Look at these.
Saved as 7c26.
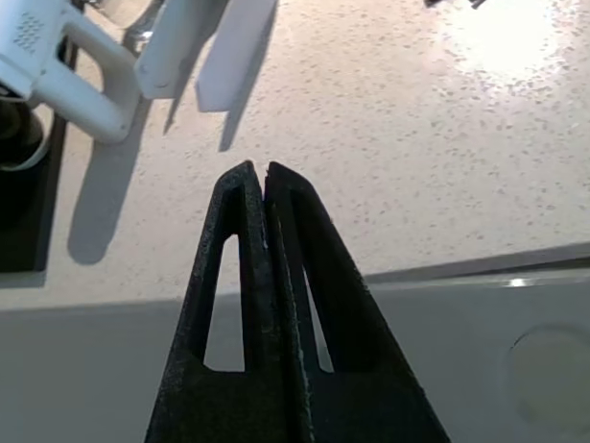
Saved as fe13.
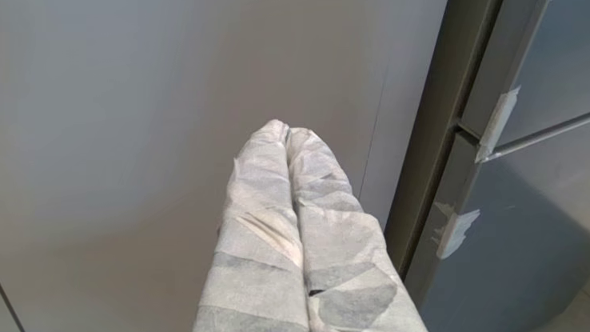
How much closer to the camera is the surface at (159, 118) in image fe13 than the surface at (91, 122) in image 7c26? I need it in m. 0.106 meters
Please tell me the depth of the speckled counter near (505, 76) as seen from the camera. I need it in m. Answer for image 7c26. roughly 0.470 meters
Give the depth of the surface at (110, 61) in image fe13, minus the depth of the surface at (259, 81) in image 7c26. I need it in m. -0.141 meters
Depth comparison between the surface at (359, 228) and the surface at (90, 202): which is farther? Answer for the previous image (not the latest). the surface at (90, 202)
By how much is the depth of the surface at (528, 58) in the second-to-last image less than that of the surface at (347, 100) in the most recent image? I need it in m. 0.142 meters
